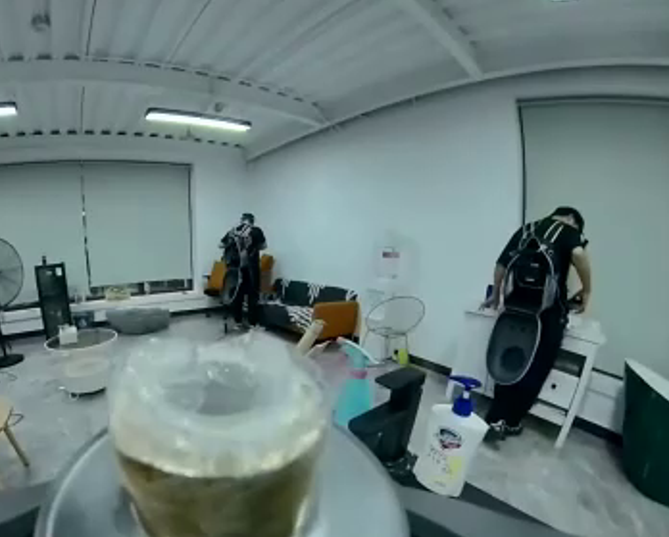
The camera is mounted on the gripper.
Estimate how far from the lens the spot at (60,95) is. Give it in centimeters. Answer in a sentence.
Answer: The spot at (60,95) has a depth from the camera of 212.1 cm.
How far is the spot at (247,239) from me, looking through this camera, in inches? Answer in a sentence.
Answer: The distance from the camera to the spot at (247,239) is 146.8 in.
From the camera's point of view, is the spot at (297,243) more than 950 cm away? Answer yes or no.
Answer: no
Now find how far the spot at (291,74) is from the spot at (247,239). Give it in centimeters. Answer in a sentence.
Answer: The straight-line distance between the spot at (247,239) and the spot at (291,74) is 198.6 cm.
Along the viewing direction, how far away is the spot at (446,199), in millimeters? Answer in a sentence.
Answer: In camera coordinates, the spot at (446,199) has a depth of 3051 mm.
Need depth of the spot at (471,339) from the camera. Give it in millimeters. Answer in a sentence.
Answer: Along the camera's viewing axis, the spot at (471,339) is 2282 mm out.
